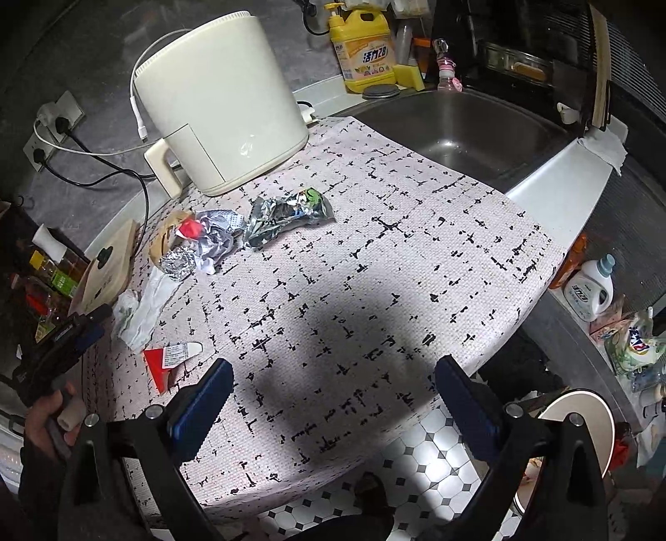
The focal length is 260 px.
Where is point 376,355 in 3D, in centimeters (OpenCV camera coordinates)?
(3.1, 5.0, 17.7)

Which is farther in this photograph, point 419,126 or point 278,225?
point 419,126

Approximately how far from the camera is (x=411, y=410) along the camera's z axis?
5.91 inches

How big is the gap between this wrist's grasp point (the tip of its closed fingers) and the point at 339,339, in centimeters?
6.2

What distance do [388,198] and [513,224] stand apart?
0.429 feet

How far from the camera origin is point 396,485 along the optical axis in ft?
2.520

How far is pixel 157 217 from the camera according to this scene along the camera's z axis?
0.421 metres

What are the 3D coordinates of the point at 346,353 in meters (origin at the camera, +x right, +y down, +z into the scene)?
(0.010, 0.050, 0.184)

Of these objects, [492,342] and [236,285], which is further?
[236,285]

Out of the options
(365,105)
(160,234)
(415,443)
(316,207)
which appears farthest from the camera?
(415,443)

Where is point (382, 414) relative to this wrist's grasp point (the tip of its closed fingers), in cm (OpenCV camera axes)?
(3.2, 5.0, 2.4)

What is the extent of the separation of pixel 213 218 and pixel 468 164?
533mm

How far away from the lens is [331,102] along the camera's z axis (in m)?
0.474

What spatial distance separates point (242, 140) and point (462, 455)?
117.8 centimetres

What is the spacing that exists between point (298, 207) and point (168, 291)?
0.195m

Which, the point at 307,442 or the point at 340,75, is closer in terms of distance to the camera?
the point at 307,442

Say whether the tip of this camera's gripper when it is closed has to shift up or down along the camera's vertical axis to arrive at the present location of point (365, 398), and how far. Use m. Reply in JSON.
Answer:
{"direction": "down", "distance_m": 0.041}

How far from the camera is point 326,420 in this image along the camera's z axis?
16.1 cm

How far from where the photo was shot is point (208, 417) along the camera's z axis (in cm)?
8.0

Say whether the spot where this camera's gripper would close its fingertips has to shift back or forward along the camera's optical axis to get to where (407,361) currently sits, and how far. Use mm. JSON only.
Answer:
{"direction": "forward", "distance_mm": 38}

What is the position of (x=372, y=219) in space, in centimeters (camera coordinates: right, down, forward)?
(3.9, -6.4, 24.5)

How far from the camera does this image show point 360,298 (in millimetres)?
204

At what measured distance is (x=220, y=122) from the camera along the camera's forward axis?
25.7 centimetres

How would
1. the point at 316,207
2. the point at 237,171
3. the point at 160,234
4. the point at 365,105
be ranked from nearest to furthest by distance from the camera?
the point at 316,207 < the point at 160,234 < the point at 237,171 < the point at 365,105

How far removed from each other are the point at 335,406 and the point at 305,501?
3.501 ft

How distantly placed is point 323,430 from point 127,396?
25.2 cm

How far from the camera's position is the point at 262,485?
0.468 feet
